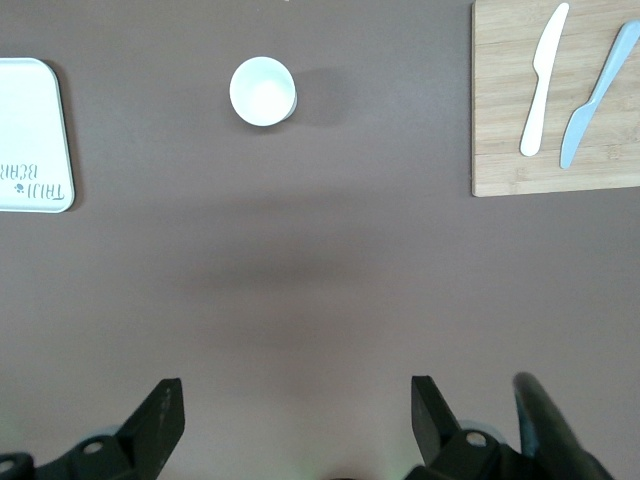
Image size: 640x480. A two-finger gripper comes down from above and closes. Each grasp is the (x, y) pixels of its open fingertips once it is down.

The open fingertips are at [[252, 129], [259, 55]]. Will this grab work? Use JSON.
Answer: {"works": true}

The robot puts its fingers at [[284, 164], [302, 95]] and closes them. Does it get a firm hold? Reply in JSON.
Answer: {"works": false, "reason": "finger_hits_object"}

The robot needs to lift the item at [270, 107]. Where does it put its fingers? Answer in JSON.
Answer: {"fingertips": [[257, 129], [286, 61]]}

